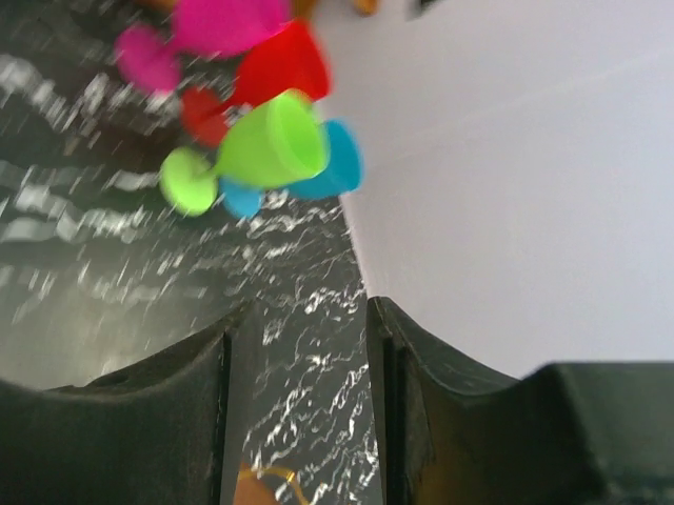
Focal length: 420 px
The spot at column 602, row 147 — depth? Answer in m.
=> approx. 0.60 metres
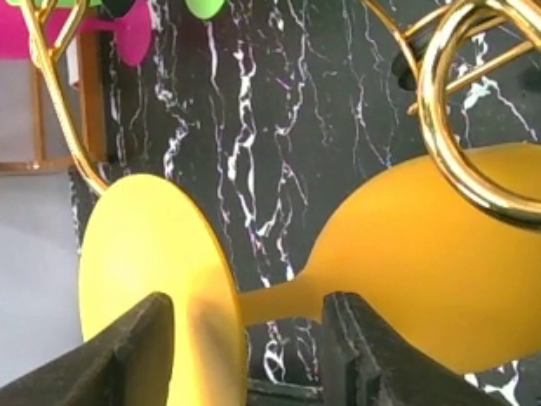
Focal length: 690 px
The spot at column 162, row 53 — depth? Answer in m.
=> approx. 0.66 metres
